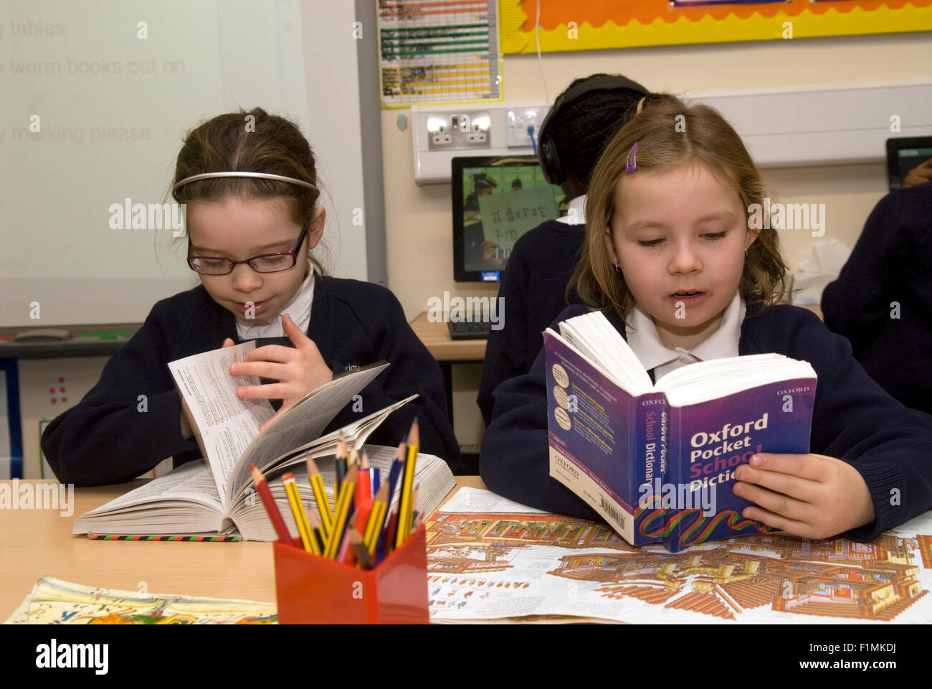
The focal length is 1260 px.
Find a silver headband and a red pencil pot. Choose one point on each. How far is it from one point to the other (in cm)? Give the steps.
Silver headband: pixel (244, 176), depth: about 130.2 cm
Red pencil pot: pixel (353, 588), depth: about 78.8 cm
Difference across the image: about 36.3 cm
Depth difference = 130.2 - 78.8 = 51.4 cm
Total distance = sqrt(difference across the image^2 + depth difference^2) = sqrt(36.3^2 + 51.4^2) = 62.9 cm
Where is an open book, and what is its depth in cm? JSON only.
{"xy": [243, 446], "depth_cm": 114.0}
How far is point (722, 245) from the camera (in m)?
1.152
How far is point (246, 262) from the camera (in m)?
1.289
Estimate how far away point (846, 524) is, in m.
0.984
